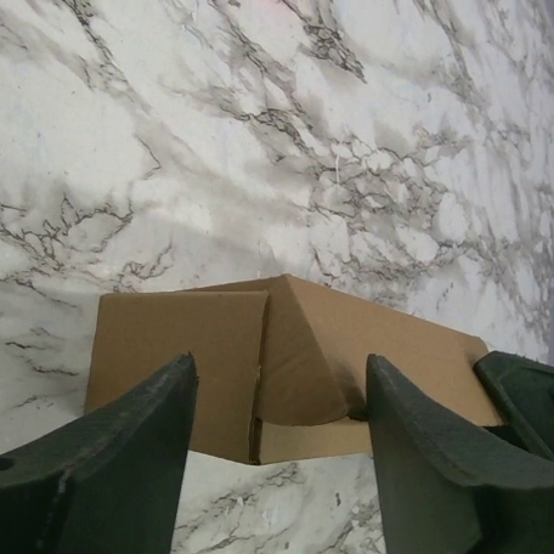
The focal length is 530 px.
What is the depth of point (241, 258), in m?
0.273
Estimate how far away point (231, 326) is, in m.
0.167
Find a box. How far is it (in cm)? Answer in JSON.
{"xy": [278, 334], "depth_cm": 15.9}
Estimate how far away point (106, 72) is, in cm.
21.2
